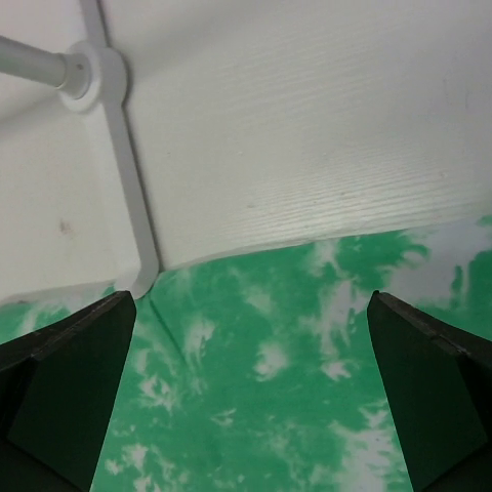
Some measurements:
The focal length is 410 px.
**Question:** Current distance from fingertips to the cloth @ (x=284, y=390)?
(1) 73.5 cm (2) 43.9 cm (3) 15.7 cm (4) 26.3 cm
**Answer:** 3

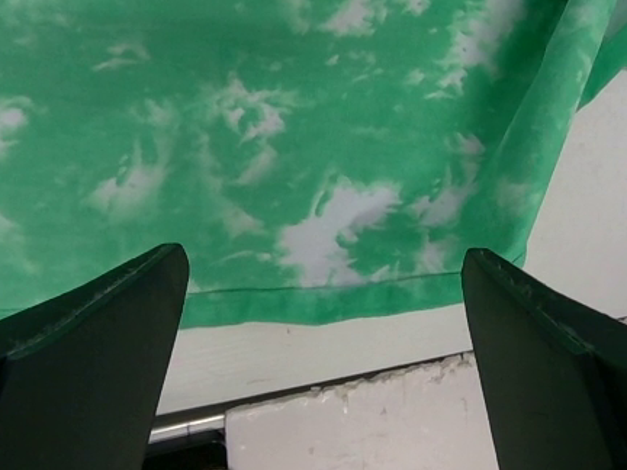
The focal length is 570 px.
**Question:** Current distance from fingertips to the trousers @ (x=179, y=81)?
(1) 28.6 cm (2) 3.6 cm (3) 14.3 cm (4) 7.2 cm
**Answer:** 3

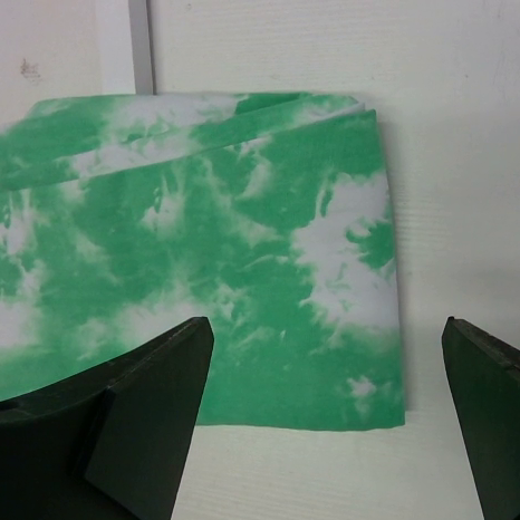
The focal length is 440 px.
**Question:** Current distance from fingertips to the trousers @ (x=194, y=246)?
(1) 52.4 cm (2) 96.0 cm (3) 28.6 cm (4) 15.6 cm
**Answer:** 4

